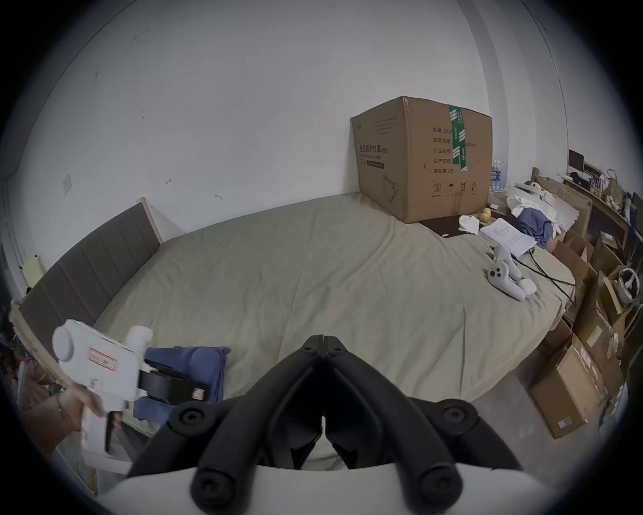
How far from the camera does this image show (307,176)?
1.128 m

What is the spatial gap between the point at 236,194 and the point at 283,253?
0.732 metres

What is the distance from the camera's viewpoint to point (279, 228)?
2.752 ft

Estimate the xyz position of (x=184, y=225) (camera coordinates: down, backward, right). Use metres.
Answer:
(-0.228, -1.118, -0.972)

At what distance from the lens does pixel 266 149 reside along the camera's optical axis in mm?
996

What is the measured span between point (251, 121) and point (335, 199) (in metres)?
0.708

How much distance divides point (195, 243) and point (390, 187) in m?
1.020

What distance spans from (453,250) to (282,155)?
1.026 m

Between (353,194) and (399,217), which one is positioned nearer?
(399,217)

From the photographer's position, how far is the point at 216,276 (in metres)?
0.576

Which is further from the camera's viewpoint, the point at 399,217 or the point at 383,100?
the point at 383,100

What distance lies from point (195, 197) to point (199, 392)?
120.8 cm

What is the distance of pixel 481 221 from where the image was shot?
642mm

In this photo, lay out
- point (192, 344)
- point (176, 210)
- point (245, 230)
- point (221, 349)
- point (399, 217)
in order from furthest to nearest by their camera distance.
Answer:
point (176, 210) → point (245, 230) → point (399, 217) → point (192, 344) → point (221, 349)

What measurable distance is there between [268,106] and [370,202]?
82.6 centimetres

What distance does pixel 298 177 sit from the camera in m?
1.122

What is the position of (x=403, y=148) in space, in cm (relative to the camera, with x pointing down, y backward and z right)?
(-39.6, -57.9, 29.8)

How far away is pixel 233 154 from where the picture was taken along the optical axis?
0.970 m

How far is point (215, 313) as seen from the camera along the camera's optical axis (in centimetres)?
42.8

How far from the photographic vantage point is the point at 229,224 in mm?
1031

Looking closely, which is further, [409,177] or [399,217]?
[399,217]

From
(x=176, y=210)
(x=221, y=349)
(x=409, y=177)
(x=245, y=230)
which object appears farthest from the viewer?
(x=176, y=210)

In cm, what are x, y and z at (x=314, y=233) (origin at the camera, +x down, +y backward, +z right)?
(-9.2, -72.6, -2.5)
